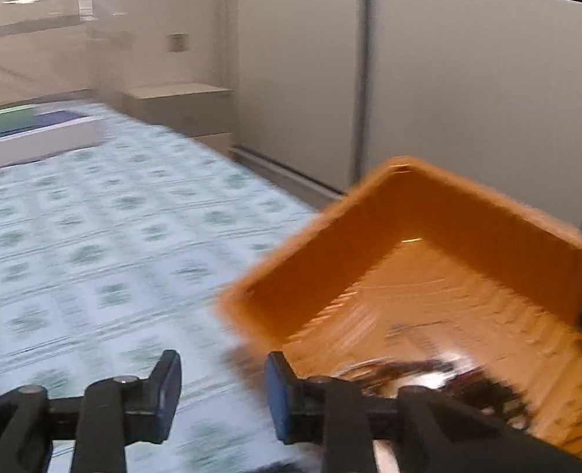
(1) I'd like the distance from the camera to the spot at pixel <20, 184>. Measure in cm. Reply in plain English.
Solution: I'd say 60.6 centimetres.
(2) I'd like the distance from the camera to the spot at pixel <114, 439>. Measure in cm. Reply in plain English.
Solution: I'd say 6.9 centimetres.
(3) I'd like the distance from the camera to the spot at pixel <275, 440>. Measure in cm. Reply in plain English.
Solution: I'd say 24.6 centimetres.
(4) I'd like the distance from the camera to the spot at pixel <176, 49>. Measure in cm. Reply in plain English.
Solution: I'd say 183.7 centimetres.
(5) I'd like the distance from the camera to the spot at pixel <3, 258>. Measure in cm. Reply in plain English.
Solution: I'd say 41.0 centimetres.
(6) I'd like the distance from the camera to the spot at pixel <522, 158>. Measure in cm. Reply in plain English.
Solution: I'd say 102.4 centimetres.
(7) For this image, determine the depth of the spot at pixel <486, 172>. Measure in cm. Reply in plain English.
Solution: Its depth is about 112.7 centimetres.
